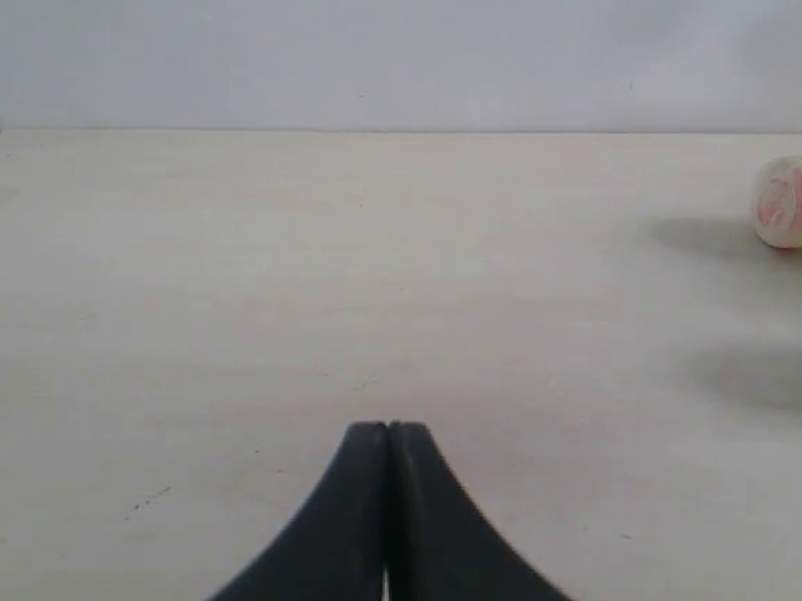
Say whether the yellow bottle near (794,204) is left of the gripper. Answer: No.
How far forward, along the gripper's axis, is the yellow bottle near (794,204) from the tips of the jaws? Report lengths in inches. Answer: 13.4
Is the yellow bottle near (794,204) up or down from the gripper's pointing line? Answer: down
